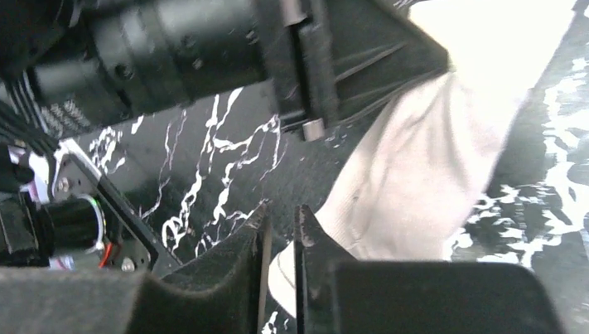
Say the depth of the spot at 278,250. -> About 0.285 m.
Tell me how far it is between the spot at 278,250 and the spot at 460,0. -> About 0.211 m.
Is the separation between the spot at 460,0 and the camera under 0.4 m? Write 1 for yes and 0 for no. -> 1
Let me know the depth of the spot at 379,78. -> About 0.181 m.
depth from camera for the spot at 401,66 -> About 0.181 m.
How much farther away does the spot at 277,286 sit than the spot at 326,79? -> About 0.141 m.
